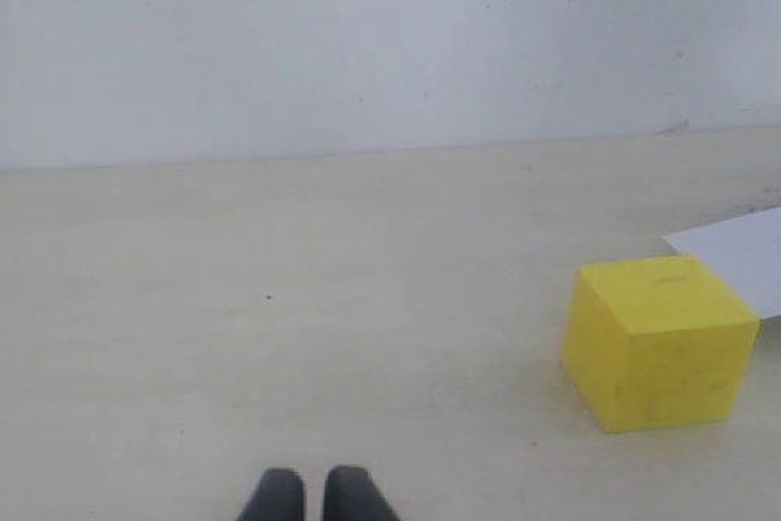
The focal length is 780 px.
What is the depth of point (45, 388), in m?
0.427
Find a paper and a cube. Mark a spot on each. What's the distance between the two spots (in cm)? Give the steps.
Paper: at (770, 254), depth ≈ 47.7 cm
Cube: at (658, 336), depth ≈ 35.0 cm
Offset in the image plane ≈ 13.2 cm
Depth offset = 47.7 - 35.0 = 12.7 cm
Total distance = √(offset in the image plane² + depth offset²) = √(13.2² + 12.7²) = 18.3 cm
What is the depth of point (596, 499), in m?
0.343
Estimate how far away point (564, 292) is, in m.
0.480
